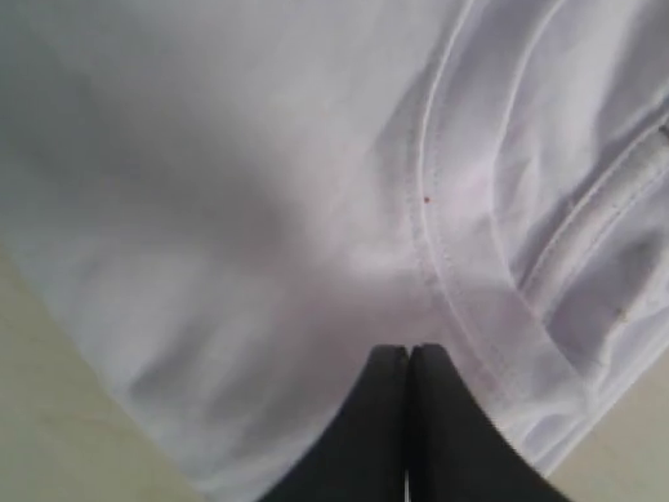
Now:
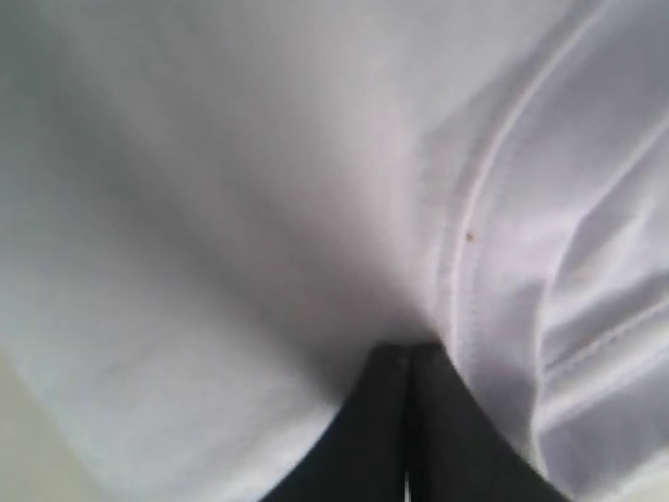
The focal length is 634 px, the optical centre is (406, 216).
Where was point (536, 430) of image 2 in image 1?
out of view
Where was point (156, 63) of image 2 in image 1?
out of view
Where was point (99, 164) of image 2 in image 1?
out of view
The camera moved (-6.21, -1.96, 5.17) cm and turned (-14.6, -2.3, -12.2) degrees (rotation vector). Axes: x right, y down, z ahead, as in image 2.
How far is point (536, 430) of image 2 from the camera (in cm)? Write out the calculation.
Match in image 1: out of view, so can't triangulate
Estimated depth: about 11.9 cm
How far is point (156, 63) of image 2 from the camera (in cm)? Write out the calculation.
Match in image 1: out of view, so can't triangulate
Estimated depth: about 9.5 cm
